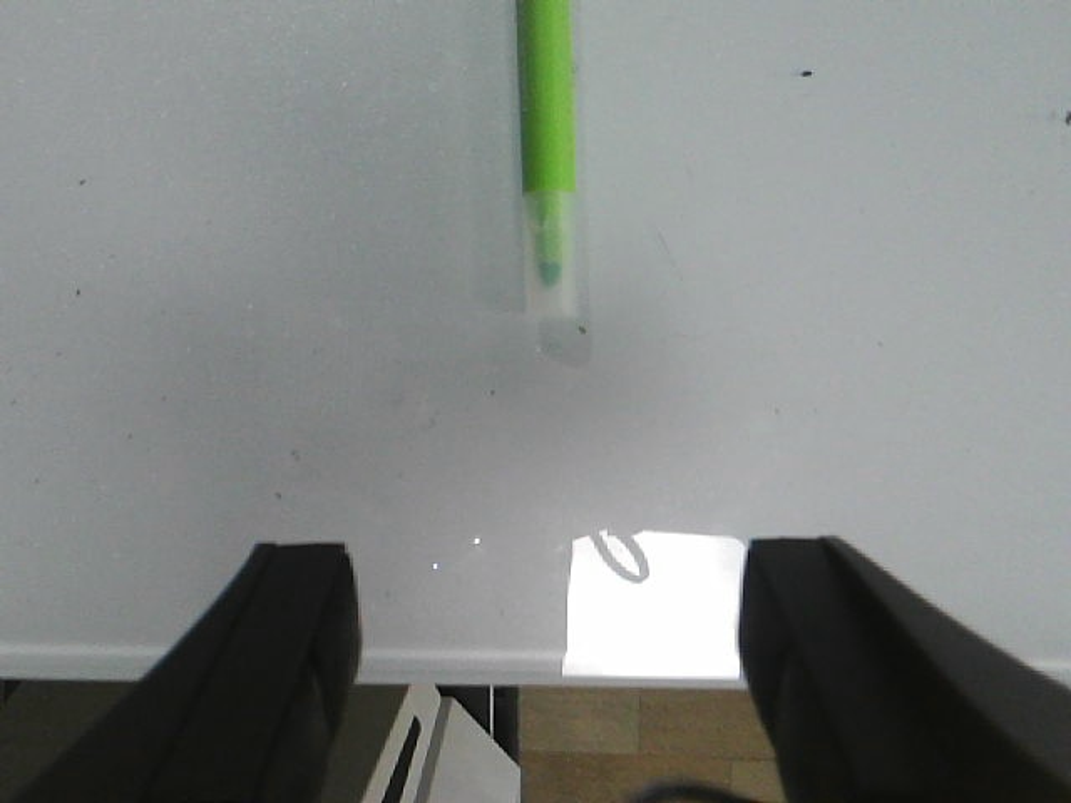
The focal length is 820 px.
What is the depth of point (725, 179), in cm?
25.5
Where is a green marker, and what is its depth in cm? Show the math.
Pixel: (556, 283)
Edges: (523, 179), (575, 176)
Size in pixels = sqrt((575 - 523)^2 + (179 - 176)^2) = 52 px
Actual size: about 1.6 cm
Distance = focal length * actual size / size in pixels = 820 * 1.6 / 52 = 25.2 cm
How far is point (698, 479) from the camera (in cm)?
25.5
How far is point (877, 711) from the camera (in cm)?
7.9
